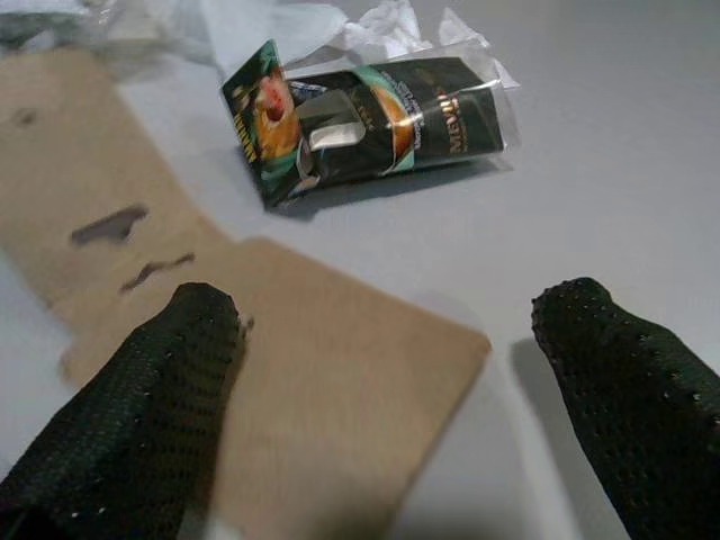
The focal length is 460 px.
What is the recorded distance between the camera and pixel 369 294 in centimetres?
12.0

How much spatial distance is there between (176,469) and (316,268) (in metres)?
0.067

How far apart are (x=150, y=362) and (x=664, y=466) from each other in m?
0.075

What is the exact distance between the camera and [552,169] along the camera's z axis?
0.180 meters

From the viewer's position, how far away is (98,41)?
0.206m

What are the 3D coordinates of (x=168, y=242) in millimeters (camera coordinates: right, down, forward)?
(-55, -6, 132)

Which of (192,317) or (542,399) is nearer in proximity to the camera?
(192,317)

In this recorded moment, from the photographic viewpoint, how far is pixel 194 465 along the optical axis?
0.077 meters

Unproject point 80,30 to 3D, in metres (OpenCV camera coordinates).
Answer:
(-0.122, -0.103, 0.198)

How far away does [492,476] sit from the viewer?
0.089 meters

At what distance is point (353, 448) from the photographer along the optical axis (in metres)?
0.089

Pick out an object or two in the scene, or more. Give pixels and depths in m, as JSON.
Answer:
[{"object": "dark green snack packet", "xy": [371, 118], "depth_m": 0.148}]

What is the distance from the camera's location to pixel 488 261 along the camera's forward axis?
13.7cm

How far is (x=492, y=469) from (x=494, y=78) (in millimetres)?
148

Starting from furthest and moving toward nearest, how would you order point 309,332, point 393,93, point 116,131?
point 393,93 > point 116,131 > point 309,332

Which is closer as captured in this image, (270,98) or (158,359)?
(158,359)

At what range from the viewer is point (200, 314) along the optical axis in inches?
3.16

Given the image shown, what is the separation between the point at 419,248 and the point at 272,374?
0.063 meters
